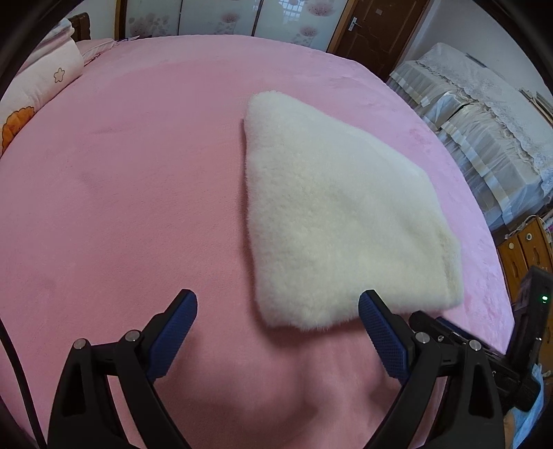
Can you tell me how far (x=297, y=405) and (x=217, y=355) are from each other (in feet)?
0.23

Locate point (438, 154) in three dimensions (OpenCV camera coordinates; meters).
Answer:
(0.466, -0.232, 0.447)

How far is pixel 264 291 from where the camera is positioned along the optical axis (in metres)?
0.14

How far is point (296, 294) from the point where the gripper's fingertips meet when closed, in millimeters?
14

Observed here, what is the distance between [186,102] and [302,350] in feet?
1.22

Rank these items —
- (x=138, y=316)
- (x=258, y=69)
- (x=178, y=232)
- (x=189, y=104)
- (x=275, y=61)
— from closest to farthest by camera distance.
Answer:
1. (x=138, y=316)
2. (x=178, y=232)
3. (x=189, y=104)
4. (x=258, y=69)
5. (x=275, y=61)

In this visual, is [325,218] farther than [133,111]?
No

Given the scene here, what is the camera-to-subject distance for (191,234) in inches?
6.60

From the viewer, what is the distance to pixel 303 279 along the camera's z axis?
13.5cm

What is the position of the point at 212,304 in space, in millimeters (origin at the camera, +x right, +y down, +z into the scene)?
(-46, 50, 144)

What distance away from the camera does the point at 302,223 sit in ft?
0.50

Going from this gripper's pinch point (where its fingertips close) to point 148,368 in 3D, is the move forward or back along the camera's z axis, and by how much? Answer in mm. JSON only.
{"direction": "back", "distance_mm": 75}

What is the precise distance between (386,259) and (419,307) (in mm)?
67

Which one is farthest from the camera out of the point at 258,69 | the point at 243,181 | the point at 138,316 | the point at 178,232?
the point at 258,69

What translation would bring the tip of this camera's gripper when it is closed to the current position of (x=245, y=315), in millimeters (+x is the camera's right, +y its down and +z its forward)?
(-22, 23, 15)

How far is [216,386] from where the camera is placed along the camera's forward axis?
0.12 metres

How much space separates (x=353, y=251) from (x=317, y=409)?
127mm

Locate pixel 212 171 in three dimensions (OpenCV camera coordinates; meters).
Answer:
(-0.065, -0.067, 0.207)

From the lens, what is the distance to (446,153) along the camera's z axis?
1.608ft

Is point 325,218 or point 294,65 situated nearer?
point 325,218

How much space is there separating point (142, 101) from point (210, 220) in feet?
0.98

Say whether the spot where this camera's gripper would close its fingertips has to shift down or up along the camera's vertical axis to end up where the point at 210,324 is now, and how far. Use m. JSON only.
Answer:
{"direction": "down", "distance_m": 0.028}

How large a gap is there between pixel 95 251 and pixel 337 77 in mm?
838

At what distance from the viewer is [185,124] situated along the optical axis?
0.795 ft

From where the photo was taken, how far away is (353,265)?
150 millimetres

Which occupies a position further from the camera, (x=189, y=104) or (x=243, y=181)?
(x=189, y=104)

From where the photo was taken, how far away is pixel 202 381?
4.49 inches
